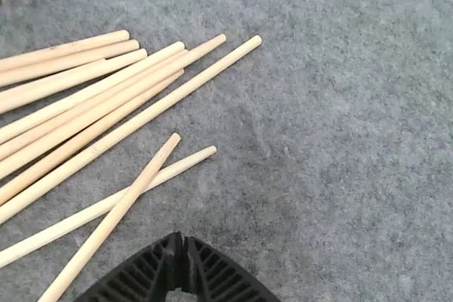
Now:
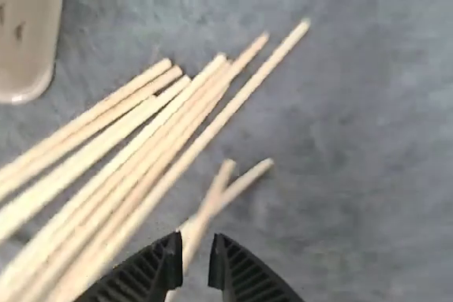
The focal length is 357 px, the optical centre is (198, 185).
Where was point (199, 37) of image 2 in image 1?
[160, 23]
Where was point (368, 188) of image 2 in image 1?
[303, 193]
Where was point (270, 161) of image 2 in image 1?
[213, 149]
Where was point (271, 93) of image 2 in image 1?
[221, 88]
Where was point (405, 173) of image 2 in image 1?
[335, 186]
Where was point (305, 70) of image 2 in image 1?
[254, 77]
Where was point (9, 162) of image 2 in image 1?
out of view
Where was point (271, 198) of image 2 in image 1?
[211, 185]
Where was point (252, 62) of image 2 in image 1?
[208, 57]
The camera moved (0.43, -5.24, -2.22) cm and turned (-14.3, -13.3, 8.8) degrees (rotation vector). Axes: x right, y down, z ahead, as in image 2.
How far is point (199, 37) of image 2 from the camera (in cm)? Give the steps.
In image 1: (160, 23)
Lens distortion: small
Without the rotation = (160, 23) rotated by (14.3, 13.3, -8.8) degrees = (208, -97)
Disparity in y = -97 - 37 = -134 px
Pixels from centre = -97 - 185 = -282 px
Depth = (focal length * move down - pixels from centre * move ahead) / disparity = (357 * (-5.24) - (-282) * (-2.22)) / (-134) = (-1870.68 - 626.04) / (-134) = -2496.72 / (-134) = 18.6 cm
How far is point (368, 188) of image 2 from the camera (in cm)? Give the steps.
In image 1: (303, 193)
Lens distortion: small
Without the rotation = (303, 193) rotated by (14.3, 13.3, -8.8) degrees = (400, 73)
Disparity in y = 73 - 188 = -115 px
Pixels from centre = 73 - 185 = -112 px
Depth = (focal length * move down - pixels from centre * move ahead) / disparity = (357 * (-5.24) - (-112) * (-2.22)) / (-115) = (-1870.68 - 248.64) / (-115) = -2119.32 / (-115) = 18.4 cm
